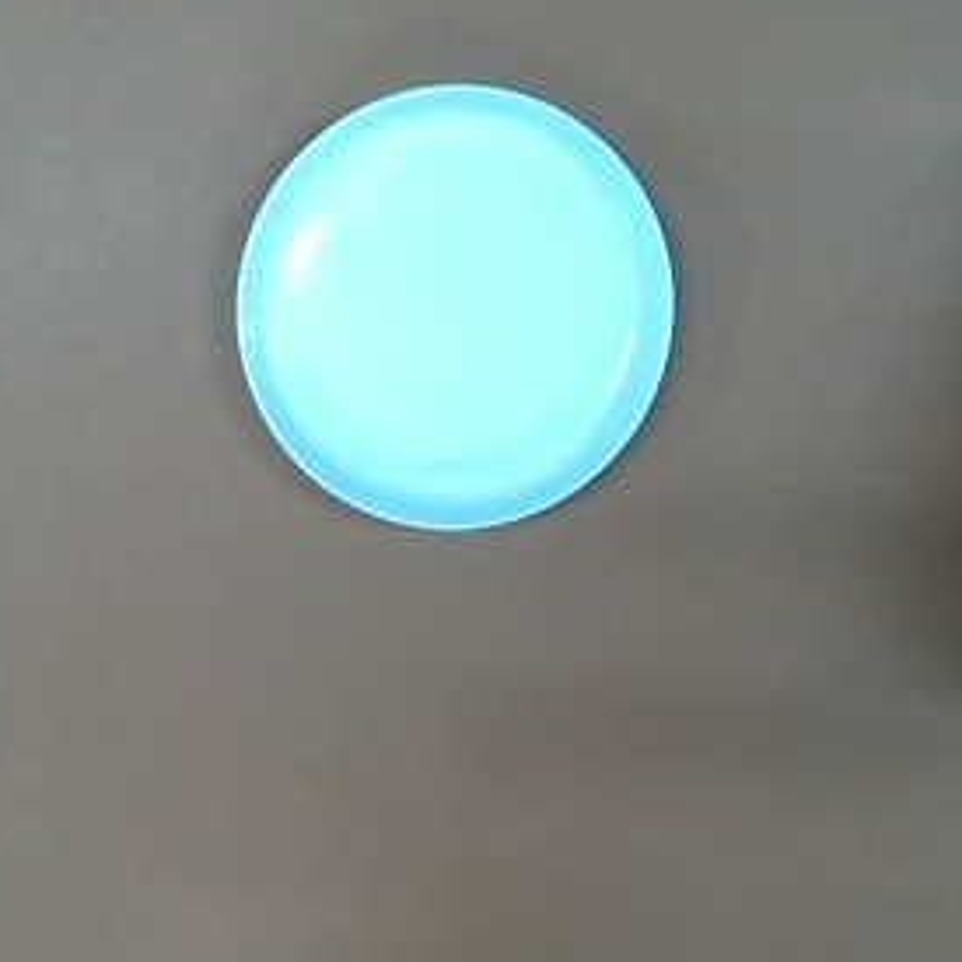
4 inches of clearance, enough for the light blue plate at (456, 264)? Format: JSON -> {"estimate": false}
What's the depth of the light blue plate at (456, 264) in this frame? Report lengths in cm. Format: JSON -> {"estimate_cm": 58.3}
